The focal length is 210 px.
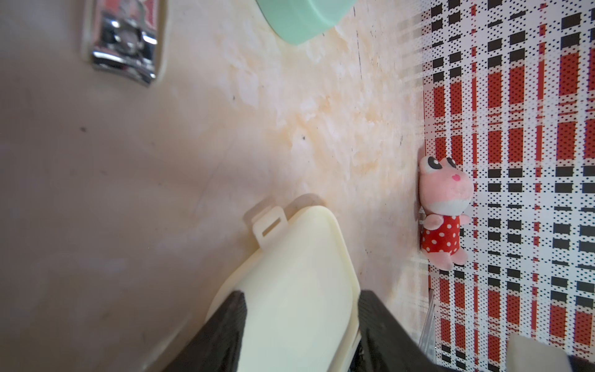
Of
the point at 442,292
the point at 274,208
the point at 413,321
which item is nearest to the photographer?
the point at 274,208

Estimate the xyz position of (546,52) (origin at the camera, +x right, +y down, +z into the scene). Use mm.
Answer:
(469, -234, 396)

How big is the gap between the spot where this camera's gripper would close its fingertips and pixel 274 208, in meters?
0.05

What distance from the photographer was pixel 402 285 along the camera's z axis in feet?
1.08

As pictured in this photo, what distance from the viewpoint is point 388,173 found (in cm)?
27.7

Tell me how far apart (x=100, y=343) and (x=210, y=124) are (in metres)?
0.08

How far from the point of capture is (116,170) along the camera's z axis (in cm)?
6.6

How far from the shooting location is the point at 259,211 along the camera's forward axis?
111mm

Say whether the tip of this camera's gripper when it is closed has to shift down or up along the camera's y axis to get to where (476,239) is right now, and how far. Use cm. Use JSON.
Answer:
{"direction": "down", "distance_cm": 7.7}

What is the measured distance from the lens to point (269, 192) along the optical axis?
0.12 m

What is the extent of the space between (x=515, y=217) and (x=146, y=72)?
66.5 centimetres

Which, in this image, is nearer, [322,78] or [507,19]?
[322,78]

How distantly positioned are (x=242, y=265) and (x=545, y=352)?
0.16 meters

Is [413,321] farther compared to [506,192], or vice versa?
[506,192]

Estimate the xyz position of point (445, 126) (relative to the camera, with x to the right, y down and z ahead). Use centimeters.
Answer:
(35.6, -13.2, 51.3)

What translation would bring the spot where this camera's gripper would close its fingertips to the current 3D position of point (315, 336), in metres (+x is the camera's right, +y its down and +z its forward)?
(0.010, 0.048, 0.048)

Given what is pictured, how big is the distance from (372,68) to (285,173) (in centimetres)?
18.1

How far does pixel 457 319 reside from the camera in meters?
0.56

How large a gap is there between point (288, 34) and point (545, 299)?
706 mm

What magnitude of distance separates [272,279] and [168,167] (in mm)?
73

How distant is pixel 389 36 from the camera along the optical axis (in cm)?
27.9

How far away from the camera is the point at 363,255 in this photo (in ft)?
0.70

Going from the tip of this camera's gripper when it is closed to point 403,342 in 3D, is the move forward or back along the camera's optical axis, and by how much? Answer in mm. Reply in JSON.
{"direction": "back", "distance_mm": 30}

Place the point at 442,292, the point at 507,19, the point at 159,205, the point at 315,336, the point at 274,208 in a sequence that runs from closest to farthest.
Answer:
the point at 159,205
the point at 274,208
the point at 315,336
the point at 507,19
the point at 442,292

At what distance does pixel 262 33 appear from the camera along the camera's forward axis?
11.2cm

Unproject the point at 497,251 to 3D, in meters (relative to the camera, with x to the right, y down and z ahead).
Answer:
(0.463, 0.148, 0.490)

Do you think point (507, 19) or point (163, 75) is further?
point (507, 19)
